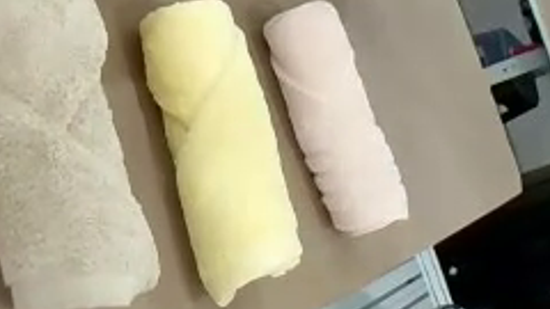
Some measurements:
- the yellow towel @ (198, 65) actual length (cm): 20.3
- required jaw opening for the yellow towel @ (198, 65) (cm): 7.4
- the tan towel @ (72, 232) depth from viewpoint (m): 0.421
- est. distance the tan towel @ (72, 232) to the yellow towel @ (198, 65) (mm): 195
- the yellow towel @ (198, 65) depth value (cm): 58.5
